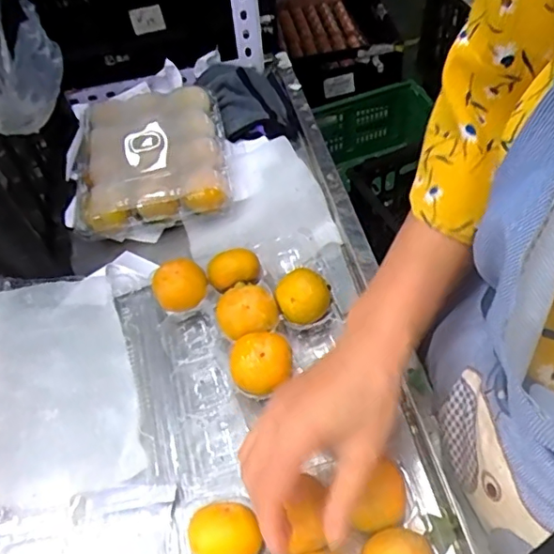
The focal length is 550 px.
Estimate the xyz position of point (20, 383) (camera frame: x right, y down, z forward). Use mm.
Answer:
(-210, 87, 447)

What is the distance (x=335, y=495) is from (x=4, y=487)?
9.54 inches

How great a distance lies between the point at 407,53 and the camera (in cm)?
151.7

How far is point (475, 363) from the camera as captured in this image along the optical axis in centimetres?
35.0

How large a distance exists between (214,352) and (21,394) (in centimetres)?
16.1

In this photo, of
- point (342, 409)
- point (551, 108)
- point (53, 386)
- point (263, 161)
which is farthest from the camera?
point (263, 161)

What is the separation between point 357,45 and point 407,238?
1364mm

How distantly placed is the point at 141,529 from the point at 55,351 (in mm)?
168

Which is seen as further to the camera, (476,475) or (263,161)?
(263,161)

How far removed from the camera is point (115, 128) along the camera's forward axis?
63.3cm

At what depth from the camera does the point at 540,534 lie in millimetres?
295

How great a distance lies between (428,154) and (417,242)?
64 millimetres

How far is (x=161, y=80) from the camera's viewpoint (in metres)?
0.688

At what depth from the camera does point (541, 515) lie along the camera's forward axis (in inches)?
11.47

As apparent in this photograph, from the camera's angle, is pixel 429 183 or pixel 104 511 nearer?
pixel 429 183

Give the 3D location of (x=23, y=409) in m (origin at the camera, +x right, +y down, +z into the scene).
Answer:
(-0.202, 0.106, 0.436)

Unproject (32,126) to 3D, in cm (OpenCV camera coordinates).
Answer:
(-22.6, -13.9, 50.6)

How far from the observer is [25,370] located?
0.456m

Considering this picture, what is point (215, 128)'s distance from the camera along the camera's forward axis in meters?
0.632

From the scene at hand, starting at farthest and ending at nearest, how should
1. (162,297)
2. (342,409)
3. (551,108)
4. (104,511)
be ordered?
(162,297)
(104,511)
(342,409)
(551,108)

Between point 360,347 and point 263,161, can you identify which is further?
point 263,161

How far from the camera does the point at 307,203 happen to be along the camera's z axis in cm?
57.1

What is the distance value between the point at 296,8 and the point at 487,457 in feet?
5.216
